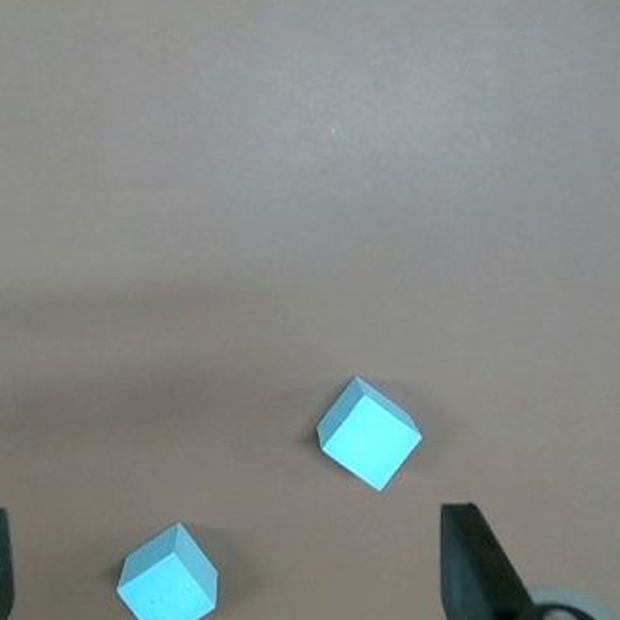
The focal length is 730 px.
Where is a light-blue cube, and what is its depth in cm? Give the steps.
Position in the image: (168, 577)
Opposite edges: (132, 610), (206, 558)
Apparent size = √((206 - 132)² + (610 - 558)²) = 90 px
Actual size ≈ 7.4 cm
Distance = focal length · actual size / apparent size = 730 · 7.4 / 90 = 60.0 cm
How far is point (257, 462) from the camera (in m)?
0.652
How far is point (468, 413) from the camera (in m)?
0.652
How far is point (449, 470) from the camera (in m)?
0.657
